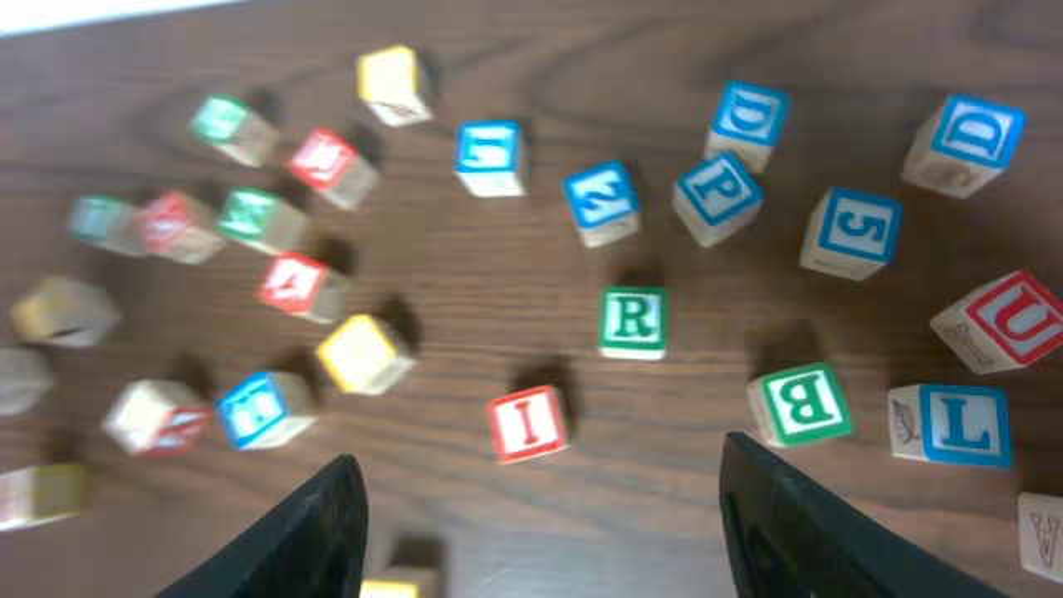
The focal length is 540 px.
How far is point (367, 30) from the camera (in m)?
0.363
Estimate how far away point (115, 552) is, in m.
0.310
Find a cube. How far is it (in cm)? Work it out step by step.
Position in the image: (965, 143)
Endpoints: (947, 195), (978, 101)
Size in pixels = √((978 - 947)² + (195 - 101)²) = 99 px
Actual size ≈ 4.3 cm
Depth = focal length × actual size / size in pixels = 540 × 4.3 / 99 = 23.5 cm
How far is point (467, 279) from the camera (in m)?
0.304
